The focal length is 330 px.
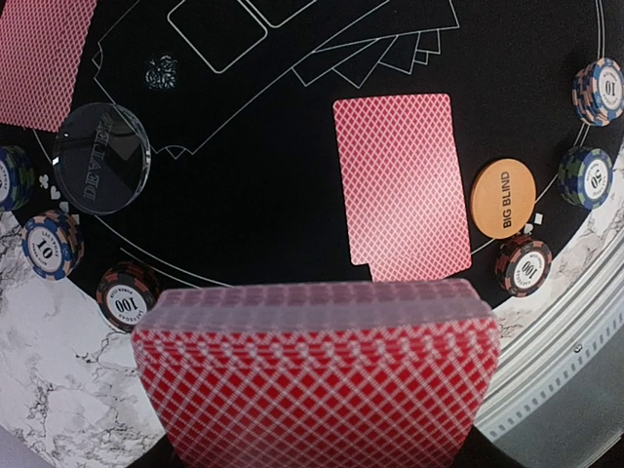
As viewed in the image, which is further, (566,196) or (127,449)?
(127,449)

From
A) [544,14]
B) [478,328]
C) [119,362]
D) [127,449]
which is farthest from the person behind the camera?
[127,449]

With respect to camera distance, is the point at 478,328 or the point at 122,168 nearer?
the point at 478,328

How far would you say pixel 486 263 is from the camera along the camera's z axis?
0.189 m

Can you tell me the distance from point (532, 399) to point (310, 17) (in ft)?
1.206

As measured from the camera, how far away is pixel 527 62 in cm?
14.8

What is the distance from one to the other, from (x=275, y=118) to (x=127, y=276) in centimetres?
11.3

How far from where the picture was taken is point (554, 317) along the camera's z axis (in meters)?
0.219

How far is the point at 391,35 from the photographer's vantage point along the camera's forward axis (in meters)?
0.141

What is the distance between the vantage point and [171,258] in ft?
0.563

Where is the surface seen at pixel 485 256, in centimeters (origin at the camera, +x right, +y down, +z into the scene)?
(10.4, 1.0, 18.7)

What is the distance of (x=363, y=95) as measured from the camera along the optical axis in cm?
15.1

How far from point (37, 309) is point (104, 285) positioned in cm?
9.5

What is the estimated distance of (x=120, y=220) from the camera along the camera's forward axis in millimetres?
161

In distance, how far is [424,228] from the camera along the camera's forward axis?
17.8 centimetres

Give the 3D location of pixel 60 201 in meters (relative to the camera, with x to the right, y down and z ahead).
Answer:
(-0.152, -0.023, 0.153)

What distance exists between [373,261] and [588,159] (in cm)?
15.1

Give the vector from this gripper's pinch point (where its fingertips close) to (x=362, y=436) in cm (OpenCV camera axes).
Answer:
(0.7, -1.6, -3.9)

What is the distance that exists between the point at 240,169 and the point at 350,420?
0.439 feet

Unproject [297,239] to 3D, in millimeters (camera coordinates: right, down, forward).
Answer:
(-11, -1, 174)

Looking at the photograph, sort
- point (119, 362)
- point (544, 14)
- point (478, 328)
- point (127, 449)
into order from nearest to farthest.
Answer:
point (478, 328), point (544, 14), point (119, 362), point (127, 449)

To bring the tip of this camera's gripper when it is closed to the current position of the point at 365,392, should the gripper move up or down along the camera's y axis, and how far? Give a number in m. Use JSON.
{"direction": "up", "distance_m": 0.028}

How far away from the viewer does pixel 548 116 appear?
0.159m

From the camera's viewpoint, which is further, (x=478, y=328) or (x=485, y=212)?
(x=485, y=212)

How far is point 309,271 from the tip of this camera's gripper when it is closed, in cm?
9.5

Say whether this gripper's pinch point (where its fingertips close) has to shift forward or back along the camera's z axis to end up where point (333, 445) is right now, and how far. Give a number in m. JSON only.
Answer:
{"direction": "back", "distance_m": 0.038}

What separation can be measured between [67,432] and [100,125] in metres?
0.303
